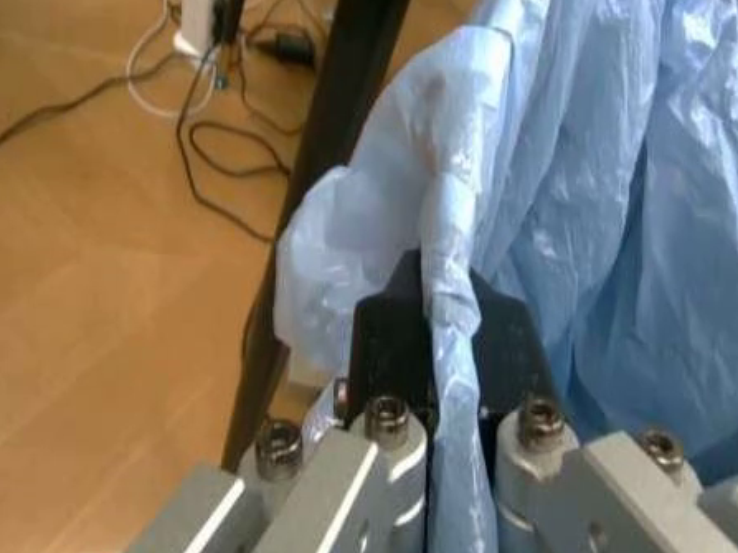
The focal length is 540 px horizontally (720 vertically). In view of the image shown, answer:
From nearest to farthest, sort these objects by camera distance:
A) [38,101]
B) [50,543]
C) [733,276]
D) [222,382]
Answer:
[733,276]
[50,543]
[222,382]
[38,101]

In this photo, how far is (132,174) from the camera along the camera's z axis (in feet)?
3.453

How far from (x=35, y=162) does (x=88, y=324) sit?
0.286m

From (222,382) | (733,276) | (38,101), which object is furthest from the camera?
(38,101)

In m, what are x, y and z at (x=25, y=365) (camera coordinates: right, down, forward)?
(-0.523, 0.102, 0.831)

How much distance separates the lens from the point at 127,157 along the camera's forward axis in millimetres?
1068

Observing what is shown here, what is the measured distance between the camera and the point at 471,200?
11.1cm

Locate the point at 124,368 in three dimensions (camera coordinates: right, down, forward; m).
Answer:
(-0.391, 0.112, 0.871)

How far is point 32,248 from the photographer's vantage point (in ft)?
3.020

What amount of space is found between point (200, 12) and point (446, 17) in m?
0.826

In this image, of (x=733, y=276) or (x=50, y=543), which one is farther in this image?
(x=50, y=543)

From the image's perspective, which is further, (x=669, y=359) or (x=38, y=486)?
(x=38, y=486)

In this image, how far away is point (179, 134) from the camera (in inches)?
44.67

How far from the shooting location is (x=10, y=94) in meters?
1.052

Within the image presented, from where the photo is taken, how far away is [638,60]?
156mm

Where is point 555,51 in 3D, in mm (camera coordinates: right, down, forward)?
(53, -47, 148)

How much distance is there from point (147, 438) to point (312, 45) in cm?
86.9

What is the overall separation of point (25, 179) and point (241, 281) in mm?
402

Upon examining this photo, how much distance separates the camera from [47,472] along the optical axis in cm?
77.0

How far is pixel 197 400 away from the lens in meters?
0.883

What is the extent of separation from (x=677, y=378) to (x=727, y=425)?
21 millimetres

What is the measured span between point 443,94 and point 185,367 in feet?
2.816
